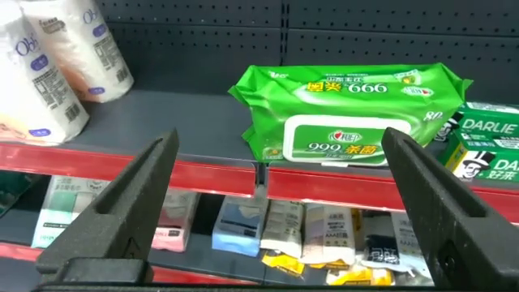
The green wipes pack near (352, 113) measures 109 mm across.
The physical length of the green wipes pack near (352, 113) comes to roughly 189 mm.
